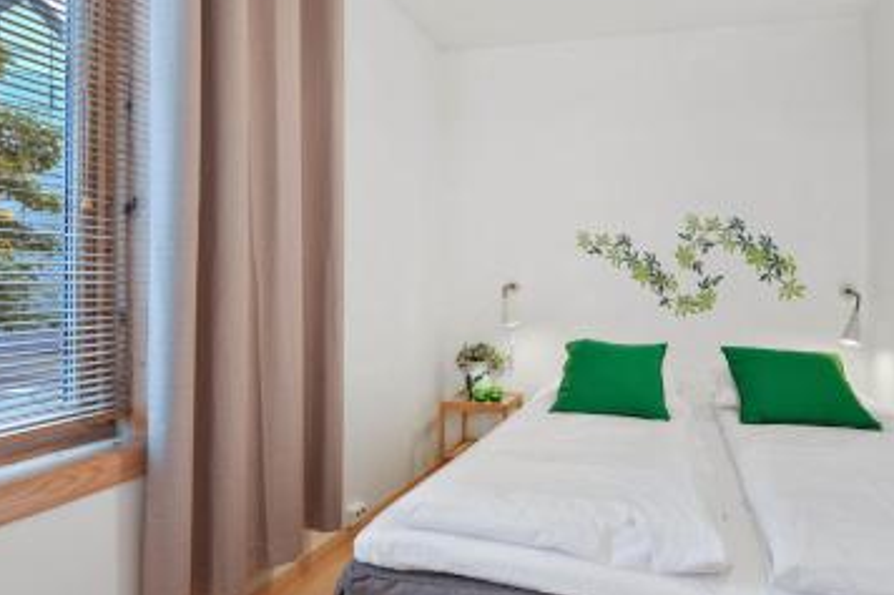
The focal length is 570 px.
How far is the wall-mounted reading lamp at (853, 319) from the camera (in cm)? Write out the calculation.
Edges: (851, 283), (851, 346)
Real span ≈ 30.5 cm
Apparent span = 346 - 283 = 63 px
Depth = focal length · real span / apparent span = 570 · 30.5 / 63 = 276.0 cm
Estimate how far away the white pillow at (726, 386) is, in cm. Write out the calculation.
Edges: (725, 364), (725, 409)
Real span ≈ 20.8 cm
Apparent span = 409 - 364 = 45 px
Depth = focal length · real span / apparent span = 570 · 20.8 / 45 = 263.5 cm
